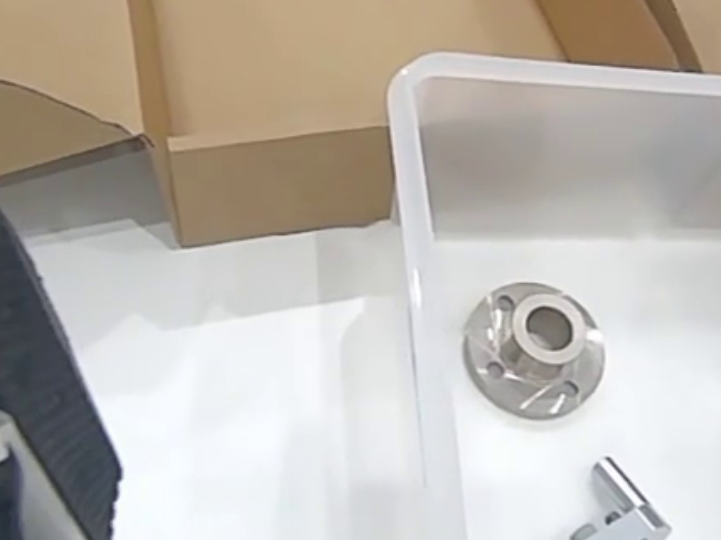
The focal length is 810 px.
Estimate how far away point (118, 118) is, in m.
0.28
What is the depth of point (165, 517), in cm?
27.9
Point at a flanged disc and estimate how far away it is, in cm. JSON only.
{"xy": [534, 349], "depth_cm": 30.8}
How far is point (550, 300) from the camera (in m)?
0.32
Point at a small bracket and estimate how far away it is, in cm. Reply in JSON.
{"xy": [615, 532], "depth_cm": 27.9}
